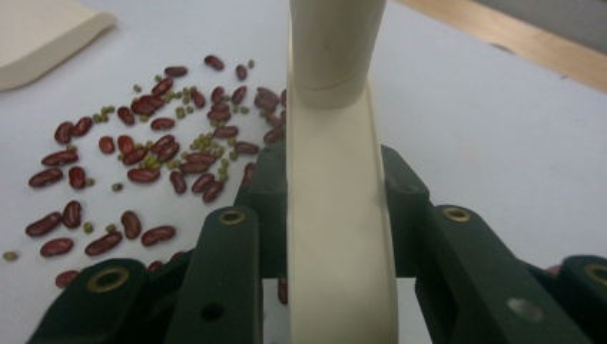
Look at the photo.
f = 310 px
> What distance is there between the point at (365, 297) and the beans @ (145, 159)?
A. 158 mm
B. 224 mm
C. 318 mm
A
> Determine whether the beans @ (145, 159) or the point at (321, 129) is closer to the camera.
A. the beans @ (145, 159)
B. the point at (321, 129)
B
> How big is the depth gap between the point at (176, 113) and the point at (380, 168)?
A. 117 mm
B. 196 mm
A
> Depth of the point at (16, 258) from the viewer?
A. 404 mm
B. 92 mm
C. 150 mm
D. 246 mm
C
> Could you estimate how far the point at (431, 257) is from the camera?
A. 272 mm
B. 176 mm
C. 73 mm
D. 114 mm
C
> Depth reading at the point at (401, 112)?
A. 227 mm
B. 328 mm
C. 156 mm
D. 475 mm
A
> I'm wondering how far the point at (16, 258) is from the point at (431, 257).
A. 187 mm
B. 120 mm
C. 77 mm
A
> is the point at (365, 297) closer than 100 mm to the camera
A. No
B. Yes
B
